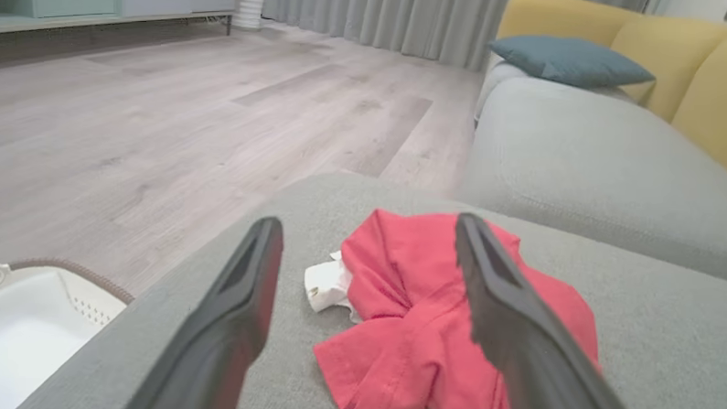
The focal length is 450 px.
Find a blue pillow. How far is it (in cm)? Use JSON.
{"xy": [574, 62], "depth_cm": 162.1}
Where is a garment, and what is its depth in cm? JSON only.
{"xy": [404, 364], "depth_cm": 24.8}
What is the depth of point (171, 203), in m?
1.073
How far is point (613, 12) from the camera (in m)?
2.564
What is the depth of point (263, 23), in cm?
380.9
